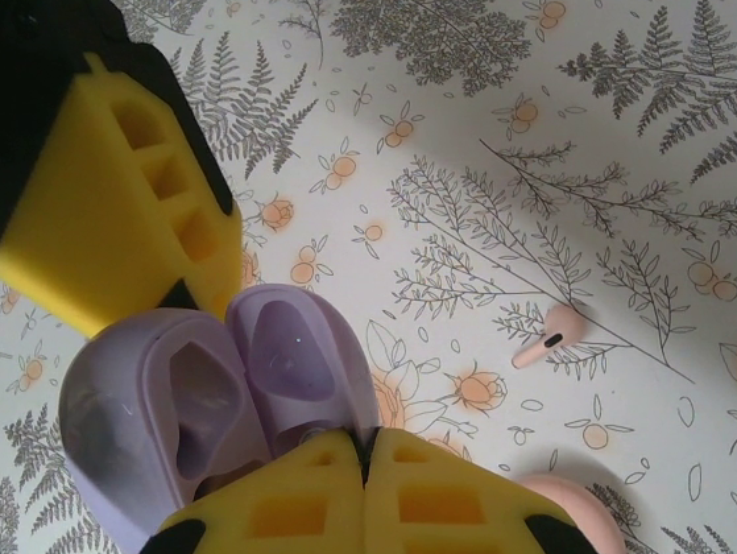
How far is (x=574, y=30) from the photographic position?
0.830 feet

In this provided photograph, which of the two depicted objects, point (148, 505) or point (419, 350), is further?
point (419, 350)

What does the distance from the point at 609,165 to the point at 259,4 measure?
9.58 inches

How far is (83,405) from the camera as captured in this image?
0.252 ft

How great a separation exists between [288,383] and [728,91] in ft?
0.78

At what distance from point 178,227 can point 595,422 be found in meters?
0.18

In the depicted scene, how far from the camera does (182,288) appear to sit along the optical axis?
9.4 centimetres

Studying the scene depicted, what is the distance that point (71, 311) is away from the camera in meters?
0.10

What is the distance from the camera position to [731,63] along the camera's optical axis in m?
0.23

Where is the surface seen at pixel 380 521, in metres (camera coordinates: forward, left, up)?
(0.062, -0.001, -0.029)

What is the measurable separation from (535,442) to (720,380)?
2.84 inches

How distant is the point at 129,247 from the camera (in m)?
0.09

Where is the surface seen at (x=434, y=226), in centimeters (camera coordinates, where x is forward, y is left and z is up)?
(24.9, -3.2, 2.5)

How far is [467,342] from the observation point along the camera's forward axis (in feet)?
0.75

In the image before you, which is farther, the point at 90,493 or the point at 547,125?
the point at 547,125

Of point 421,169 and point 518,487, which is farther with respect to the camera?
point 421,169

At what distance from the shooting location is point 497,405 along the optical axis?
218mm

